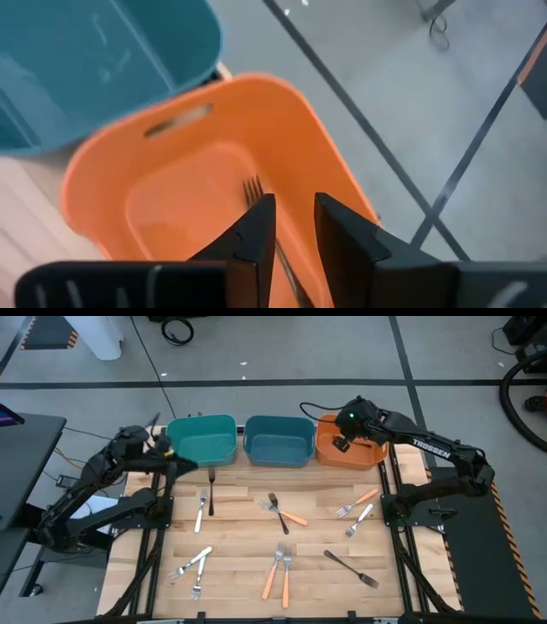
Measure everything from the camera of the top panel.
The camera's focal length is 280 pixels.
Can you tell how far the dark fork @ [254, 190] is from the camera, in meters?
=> It's about 0.315m away.
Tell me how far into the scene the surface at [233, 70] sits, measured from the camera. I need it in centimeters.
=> I'd estimate 132.4cm.
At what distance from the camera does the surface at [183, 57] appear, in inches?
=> Estimated at 10.9in.
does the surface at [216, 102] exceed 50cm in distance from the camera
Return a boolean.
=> false
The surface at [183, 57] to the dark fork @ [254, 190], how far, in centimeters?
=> approx 15.8cm
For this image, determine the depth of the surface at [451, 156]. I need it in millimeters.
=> The camera is 1867mm from the surface at [451, 156].
